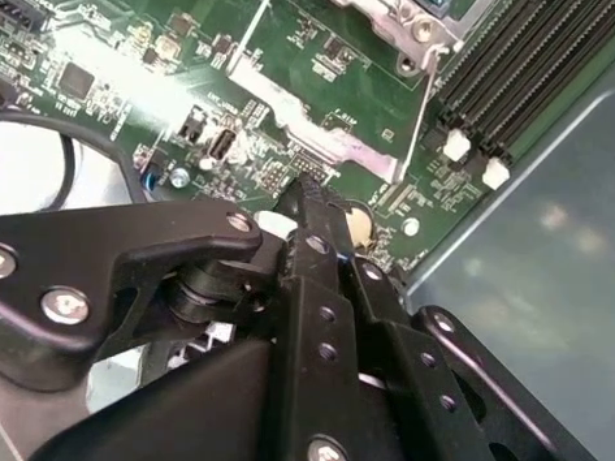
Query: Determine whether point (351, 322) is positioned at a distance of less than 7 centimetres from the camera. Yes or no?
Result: No
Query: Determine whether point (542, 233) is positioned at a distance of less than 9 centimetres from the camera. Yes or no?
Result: No
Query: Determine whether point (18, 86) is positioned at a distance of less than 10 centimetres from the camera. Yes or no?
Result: No
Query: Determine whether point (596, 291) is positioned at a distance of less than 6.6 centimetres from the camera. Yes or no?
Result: No
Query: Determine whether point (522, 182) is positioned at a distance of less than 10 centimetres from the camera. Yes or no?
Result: No
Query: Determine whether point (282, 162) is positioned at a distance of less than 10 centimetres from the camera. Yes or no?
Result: No
